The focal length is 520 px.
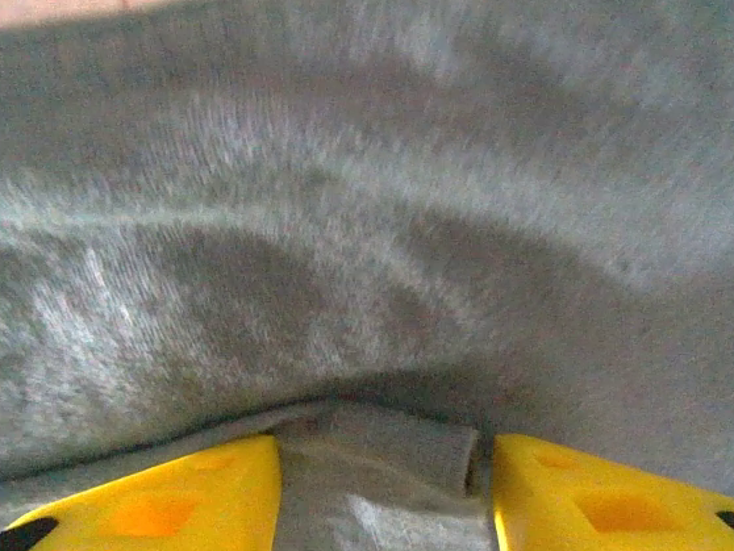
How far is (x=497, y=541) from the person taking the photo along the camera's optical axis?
0.090 m

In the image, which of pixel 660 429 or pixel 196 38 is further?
pixel 660 429

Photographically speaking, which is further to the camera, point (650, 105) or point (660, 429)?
point (660, 429)

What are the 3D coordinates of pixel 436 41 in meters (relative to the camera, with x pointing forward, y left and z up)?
(0.076, -0.010, 0.035)

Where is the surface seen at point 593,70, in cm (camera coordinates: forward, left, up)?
(7.8, -3.5, 3.2)

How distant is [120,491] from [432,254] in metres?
0.058

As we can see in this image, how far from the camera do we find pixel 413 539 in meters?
0.092

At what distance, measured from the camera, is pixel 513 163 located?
0.270 ft

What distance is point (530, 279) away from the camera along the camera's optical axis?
8.9 centimetres

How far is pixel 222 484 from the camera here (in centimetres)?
7.2

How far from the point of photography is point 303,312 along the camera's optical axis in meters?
0.090

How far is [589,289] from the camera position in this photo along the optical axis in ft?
0.295

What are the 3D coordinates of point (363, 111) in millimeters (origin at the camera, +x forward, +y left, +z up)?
(79, 0, 25)

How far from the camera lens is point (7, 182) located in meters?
0.080

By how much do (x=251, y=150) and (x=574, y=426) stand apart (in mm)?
78

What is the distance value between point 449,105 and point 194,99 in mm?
39

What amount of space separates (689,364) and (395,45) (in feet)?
0.260

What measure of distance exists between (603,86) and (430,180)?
3.0cm

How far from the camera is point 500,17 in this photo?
0.075 meters
